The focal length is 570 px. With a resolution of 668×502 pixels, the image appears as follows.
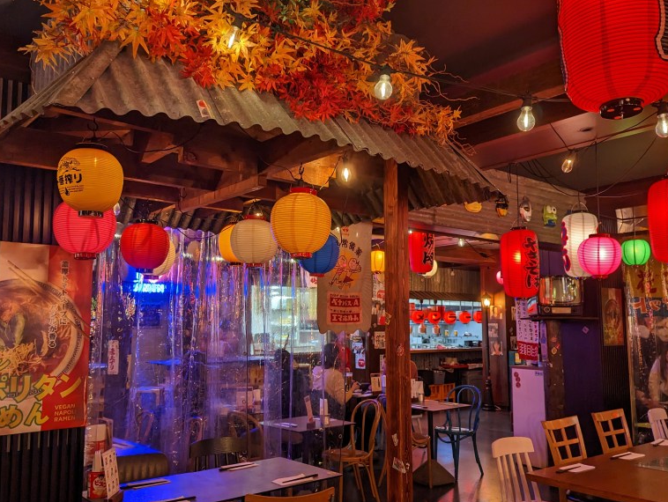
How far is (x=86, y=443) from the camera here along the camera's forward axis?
489 cm

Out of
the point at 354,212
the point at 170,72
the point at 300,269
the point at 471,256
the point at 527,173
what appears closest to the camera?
the point at 170,72

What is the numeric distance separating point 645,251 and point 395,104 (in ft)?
14.4

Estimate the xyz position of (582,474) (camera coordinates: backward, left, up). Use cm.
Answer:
(-376, -168, -151)

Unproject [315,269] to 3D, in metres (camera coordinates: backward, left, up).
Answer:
(-4.15, 0.13, -0.13)

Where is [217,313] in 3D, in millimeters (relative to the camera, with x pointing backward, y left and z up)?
(-5981, 1240, -661)

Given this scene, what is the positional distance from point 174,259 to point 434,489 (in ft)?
12.9

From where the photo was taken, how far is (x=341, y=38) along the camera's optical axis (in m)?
3.51

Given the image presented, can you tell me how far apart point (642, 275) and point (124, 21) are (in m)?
8.05

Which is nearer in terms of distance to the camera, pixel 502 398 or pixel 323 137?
pixel 323 137

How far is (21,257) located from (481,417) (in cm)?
1025

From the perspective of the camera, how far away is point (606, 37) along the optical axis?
216 centimetres

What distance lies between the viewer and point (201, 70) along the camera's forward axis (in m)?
2.96

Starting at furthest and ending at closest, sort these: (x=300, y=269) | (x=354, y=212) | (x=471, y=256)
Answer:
1. (x=471, y=256)
2. (x=300, y=269)
3. (x=354, y=212)

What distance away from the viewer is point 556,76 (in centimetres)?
430

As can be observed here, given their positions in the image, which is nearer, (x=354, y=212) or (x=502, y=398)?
(x=354, y=212)

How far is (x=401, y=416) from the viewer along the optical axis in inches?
149

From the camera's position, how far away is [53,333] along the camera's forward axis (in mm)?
3724

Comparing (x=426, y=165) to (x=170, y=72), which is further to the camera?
(x=426, y=165)

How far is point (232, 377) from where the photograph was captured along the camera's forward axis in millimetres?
6014

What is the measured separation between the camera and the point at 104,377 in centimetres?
524

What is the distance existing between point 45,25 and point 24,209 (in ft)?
4.73

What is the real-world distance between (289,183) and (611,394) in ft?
19.4
